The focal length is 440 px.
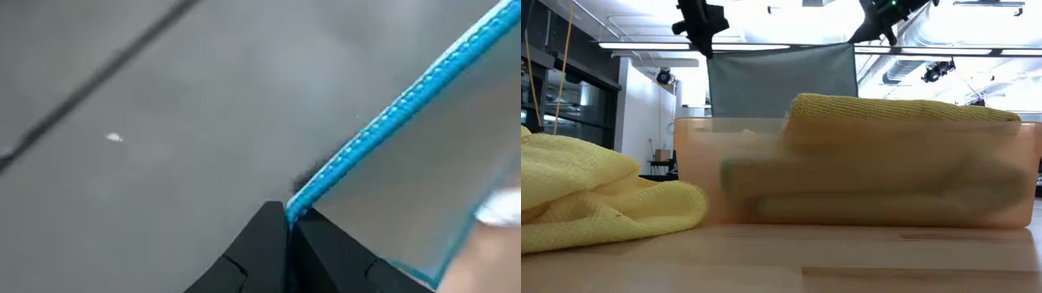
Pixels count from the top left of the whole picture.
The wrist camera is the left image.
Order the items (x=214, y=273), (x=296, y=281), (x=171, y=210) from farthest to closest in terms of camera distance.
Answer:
(x=171, y=210) → (x=296, y=281) → (x=214, y=273)

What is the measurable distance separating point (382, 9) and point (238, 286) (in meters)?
0.51

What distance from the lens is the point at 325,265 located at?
7.3 cm

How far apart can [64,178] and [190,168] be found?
0.612ft

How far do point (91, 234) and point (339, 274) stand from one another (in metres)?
0.53

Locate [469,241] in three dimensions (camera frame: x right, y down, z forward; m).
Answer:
(0.193, 0.088, 0.406)

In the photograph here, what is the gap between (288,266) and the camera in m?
0.08

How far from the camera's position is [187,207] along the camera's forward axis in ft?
1.67

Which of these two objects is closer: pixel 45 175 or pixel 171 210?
pixel 171 210

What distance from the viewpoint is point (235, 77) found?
554mm

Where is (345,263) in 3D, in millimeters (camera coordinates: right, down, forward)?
(14, 19, 72)

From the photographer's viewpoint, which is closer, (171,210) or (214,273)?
(214,273)

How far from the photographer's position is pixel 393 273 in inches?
2.74

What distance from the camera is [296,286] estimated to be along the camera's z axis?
9.0 centimetres

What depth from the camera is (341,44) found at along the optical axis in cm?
52.2

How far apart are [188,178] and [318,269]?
45.8 cm

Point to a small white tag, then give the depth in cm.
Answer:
[511, 211], 40.2 cm

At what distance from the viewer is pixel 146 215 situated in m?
0.52
